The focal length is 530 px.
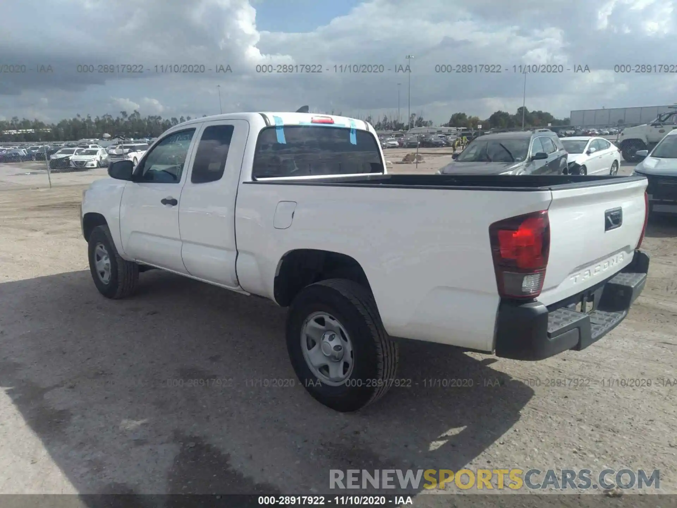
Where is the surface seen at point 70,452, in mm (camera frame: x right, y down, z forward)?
(-1635, 1213, 3209)

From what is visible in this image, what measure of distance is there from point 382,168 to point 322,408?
2704mm

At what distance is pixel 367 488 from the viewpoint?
9.45ft

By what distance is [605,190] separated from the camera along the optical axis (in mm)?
3096

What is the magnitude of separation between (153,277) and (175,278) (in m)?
0.34

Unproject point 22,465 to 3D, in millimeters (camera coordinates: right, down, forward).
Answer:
(-1863, 1248, 3098)

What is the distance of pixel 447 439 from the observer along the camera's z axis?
3287 mm

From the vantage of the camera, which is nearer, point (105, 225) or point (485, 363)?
point (485, 363)

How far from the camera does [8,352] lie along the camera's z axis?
15.6 ft

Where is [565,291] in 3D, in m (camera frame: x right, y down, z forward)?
(1.27, 0.21, 2.94)

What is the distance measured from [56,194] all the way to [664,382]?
20.7 m

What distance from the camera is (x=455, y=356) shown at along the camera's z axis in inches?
176

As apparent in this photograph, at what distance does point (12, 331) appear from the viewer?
17.4ft

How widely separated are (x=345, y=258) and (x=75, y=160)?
112 ft

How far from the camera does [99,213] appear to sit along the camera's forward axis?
5930 mm

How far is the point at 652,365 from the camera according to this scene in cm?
414

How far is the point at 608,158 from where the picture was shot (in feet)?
50.8

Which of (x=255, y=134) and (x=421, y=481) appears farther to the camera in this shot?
(x=255, y=134)

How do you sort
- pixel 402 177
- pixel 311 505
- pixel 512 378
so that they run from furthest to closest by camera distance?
1. pixel 402 177
2. pixel 512 378
3. pixel 311 505

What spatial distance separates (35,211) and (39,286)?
9216 mm

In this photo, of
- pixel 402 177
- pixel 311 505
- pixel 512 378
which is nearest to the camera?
pixel 311 505

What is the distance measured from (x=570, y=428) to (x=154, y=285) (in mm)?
5170

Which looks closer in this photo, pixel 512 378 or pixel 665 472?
pixel 665 472
